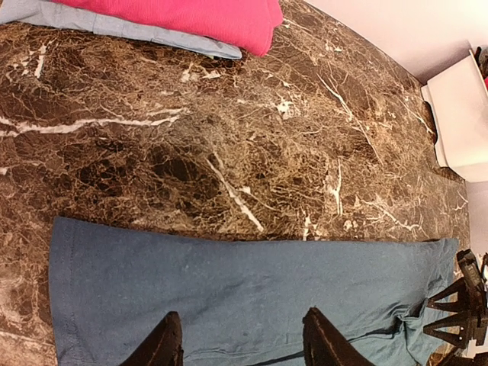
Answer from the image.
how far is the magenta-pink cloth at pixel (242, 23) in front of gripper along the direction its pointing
Approximately 190 mm
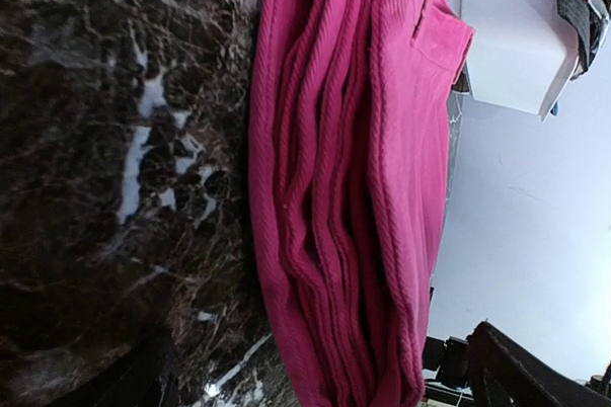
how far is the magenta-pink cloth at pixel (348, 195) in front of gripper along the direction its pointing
Approximately 36 mm
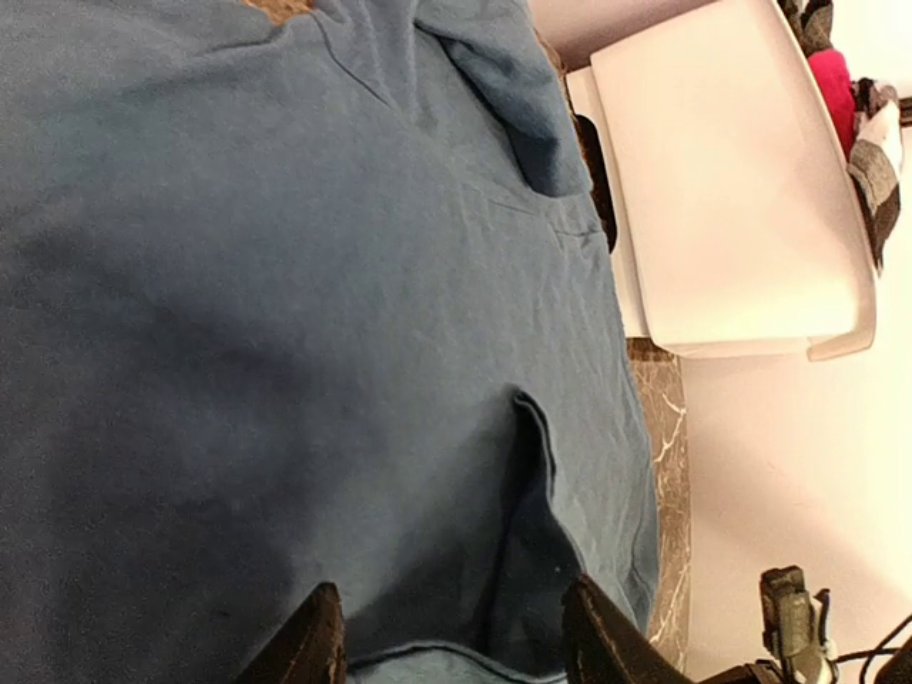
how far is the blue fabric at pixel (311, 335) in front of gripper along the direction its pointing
Approximately 43 mm
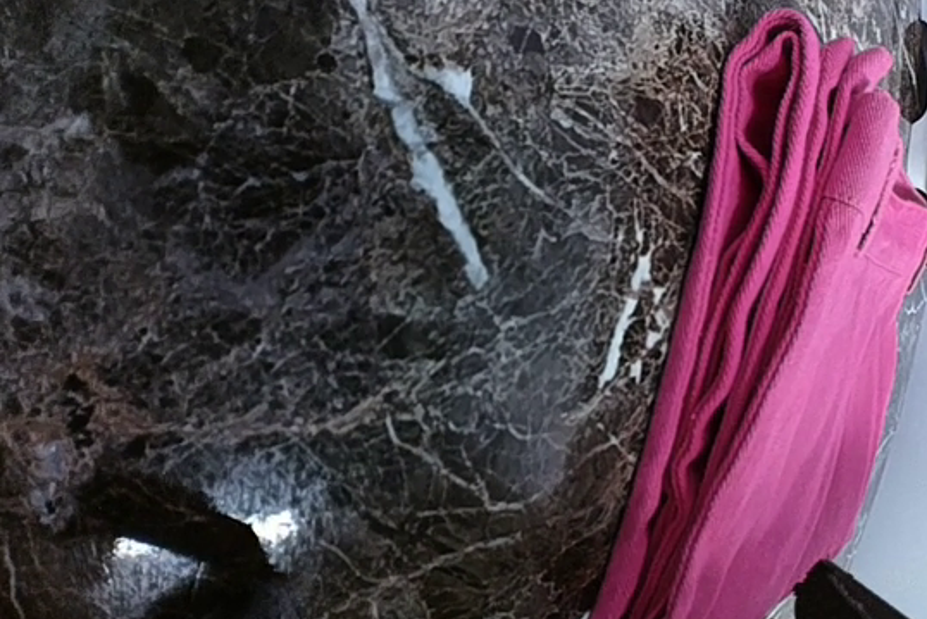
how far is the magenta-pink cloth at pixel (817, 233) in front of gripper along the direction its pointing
Approximately 93 mm
